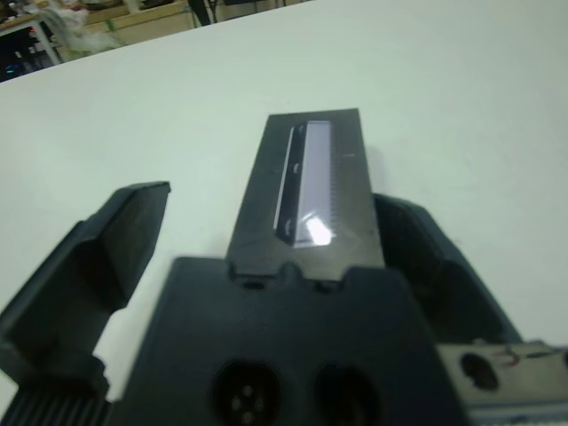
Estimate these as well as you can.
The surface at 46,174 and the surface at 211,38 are 13.4 inches apart.
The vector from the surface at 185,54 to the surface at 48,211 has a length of 12.3 inches.
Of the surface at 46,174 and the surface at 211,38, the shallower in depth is the surface at 46,174.
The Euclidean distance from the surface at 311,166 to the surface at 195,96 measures 7.8 inches.
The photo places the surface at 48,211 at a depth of 6.9 inches.
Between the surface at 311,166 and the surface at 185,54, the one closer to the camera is the surface at 311,166.
